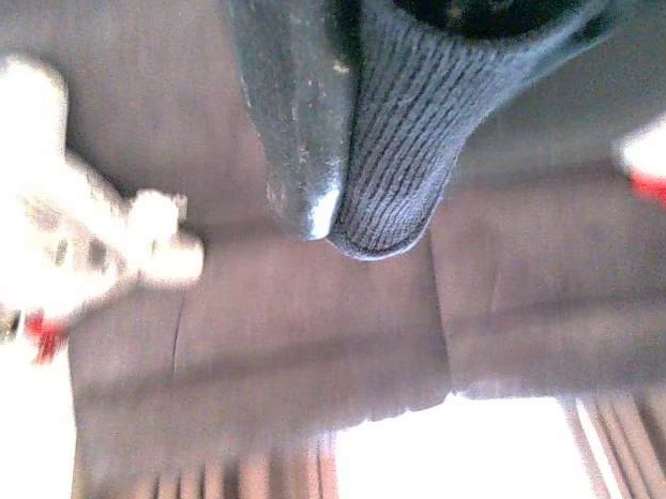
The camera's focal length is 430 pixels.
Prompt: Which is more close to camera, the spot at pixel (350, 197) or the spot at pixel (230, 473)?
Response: spot at pixel (350, 197)

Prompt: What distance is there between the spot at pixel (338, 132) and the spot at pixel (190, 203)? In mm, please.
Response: 825

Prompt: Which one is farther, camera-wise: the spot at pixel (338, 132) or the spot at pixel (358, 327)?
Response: spot at pixel (358, 327)

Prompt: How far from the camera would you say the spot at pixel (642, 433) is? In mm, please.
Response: 1040

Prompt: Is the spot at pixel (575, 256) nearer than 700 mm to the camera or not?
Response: no

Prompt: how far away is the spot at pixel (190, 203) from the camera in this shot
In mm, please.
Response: 837

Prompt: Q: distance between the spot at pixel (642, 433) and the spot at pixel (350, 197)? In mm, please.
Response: 1310

